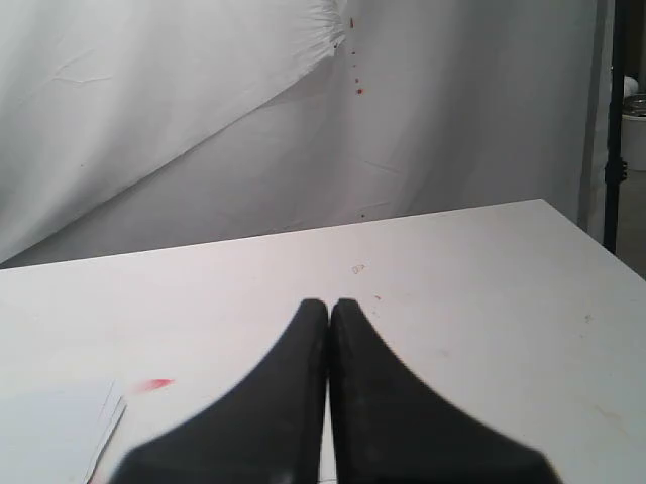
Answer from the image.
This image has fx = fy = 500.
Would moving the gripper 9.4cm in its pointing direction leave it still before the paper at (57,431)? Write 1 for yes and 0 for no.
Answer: 1
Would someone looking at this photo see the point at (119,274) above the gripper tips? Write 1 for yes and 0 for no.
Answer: 1.
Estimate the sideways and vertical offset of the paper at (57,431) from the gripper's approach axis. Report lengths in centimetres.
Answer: 21.0cm to the left, 22.2cm down.
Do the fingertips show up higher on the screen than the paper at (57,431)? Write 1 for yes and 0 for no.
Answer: 1.
